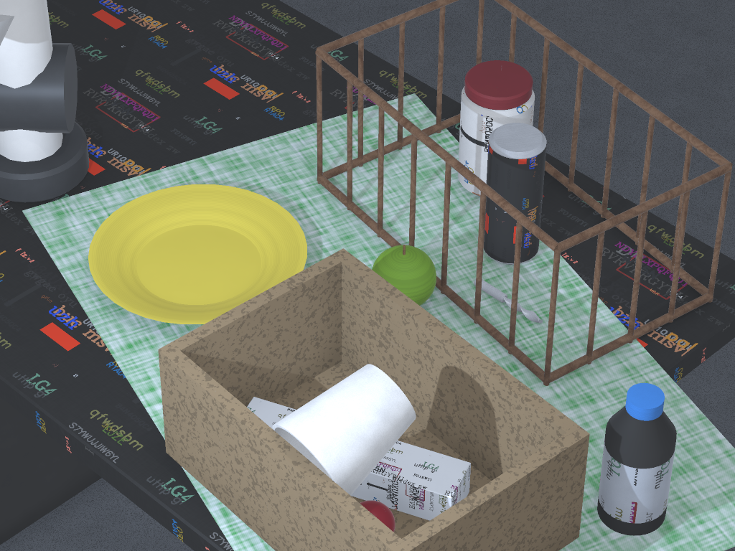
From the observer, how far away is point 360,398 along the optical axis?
1681mm

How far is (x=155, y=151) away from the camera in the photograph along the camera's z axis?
7.135 feet

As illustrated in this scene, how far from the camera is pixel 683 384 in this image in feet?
10.81

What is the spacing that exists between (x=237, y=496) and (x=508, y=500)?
0.24 metres

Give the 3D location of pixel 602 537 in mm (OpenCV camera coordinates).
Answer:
(194, 216, 1780)

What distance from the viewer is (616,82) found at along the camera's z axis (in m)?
1.99

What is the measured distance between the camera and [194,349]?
178.4cm

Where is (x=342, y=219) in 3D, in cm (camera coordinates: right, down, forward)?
(-2.5, -5.5, 209.4)

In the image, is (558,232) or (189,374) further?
(558,232)

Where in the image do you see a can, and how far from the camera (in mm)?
(516, 185), 1976 mm

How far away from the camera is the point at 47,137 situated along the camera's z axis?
2.10 metres

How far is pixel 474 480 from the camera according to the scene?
1825mm

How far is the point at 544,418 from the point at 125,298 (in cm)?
45.6

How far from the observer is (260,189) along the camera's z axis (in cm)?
212.9

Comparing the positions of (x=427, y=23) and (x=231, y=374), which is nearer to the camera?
(x=231, y=374)

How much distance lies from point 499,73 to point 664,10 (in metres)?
2.08

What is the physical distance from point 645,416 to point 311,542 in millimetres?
283
